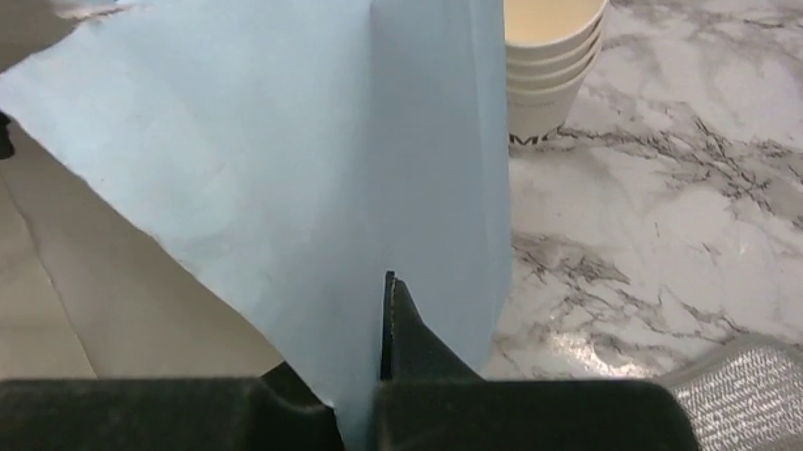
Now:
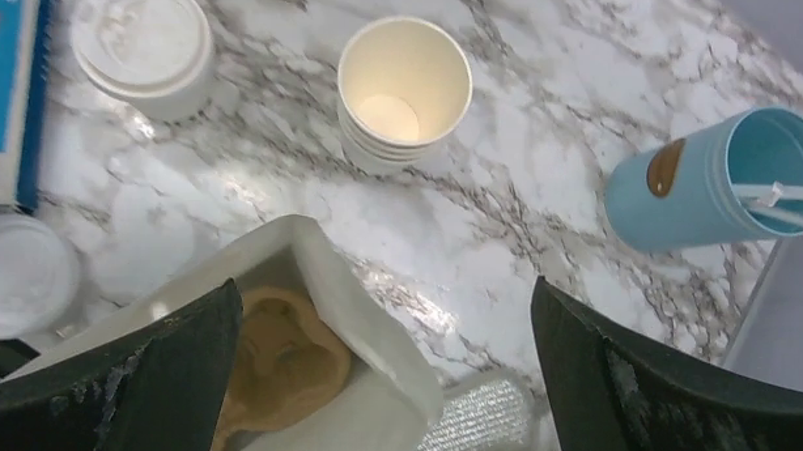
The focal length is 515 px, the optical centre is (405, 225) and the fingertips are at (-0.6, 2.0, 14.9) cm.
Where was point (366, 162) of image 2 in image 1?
[521, 122]
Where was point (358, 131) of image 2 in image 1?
[510, 57]
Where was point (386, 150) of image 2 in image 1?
[542, 68]
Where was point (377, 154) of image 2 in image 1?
[532, 83]
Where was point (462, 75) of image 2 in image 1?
out of view
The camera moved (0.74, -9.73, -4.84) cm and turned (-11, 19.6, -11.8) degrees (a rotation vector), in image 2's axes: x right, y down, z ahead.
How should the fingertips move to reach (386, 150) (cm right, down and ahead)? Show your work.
Same point in image 1: (542, 68)
Lens distortion: small
With the camera's turn undone = (542, 68) rotated by (11, -19.6, 11.8) degrees = (407, -24)
Shift in y = -24 - 150 = -174 px
Pixels from centre = -24 - 225 = -249 px
Depth = (focal length × move down - pixels from centre × move ahead) / shift = (515 × (-9.73) - (-249) × (-4.84)) / (-174) = (-5010.95 - 1205.16) / (-174) = -6216.11 / (-174) = 35.7 cm
Right of the camera = (x - centre x) × depth / focal length = (386 - 405) × 35.7 / 515 = -1.3 cm
Down from the camera = (y - centre y) × depth / focal length = (150 - 225) × 35.7 / 515 = -5.2 cm
From the fingertips = (right, down, depth) - fingertips = (-1.3, -5.2, 35.7) - (-0.6, 2.0, 14.9) = (-0.7, -7.2, 20.8) cm
Would closing now pinch that exact spot? no
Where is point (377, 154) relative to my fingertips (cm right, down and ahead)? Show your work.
Same point in image 1: (532, 83)
Lens distortion: small
With the camera's turn undone = (532, 83) rotated by (11, -19.6, 11.8) degrees = (394, -11)
Shift in y = -11 - 154 = -165 px
Pixels from centre = -11 - 225 = -236 px
Depth = (focal length × move down - pixels from centre × move ahead) / shift = (515 × (-9.73) - (-236) × (-4.84)) / (-165) = (-5010.95 - 1142.24) / (-165) = -6153.19 / (-165) = 37.3 cm
Right of the camera = (x - centre x) × depth / focal length = (377 - 405) × 37.3 / 515 = -2.0 cm
Down from the camera = (y - centre y) × depth / focal length = (154 - 225) × 37.3 / 515 = -5.1 cm
From the fingertips = (right, down, depth) - fingertips = (-2.0, -5.1, 37.3) - (-0.6, 2.0, 14.9) = (-1.4, -7.1, 22.4) cm
Would closing now pinch that exact spot? no
